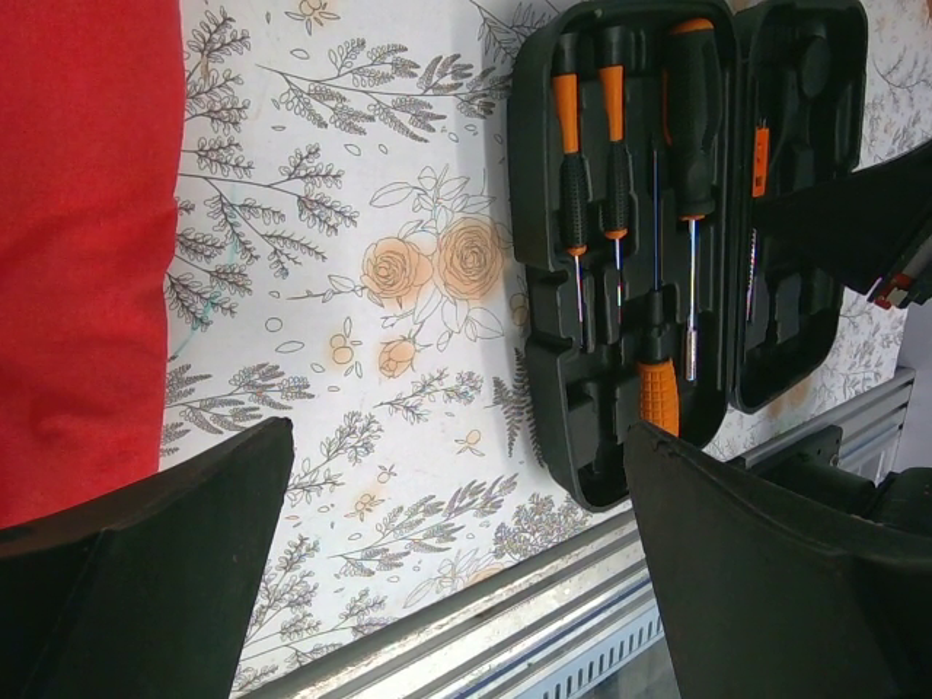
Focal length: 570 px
**Question:** Which side of the image centre has room free of the case at (791, 54), right or left?
**Answer:** Left.

**Question:** Which way should the camera turn, right or left, for the case at (791, 54) to leave the frame before whatever is at the centre of the current view does?
**Answer:** Left.

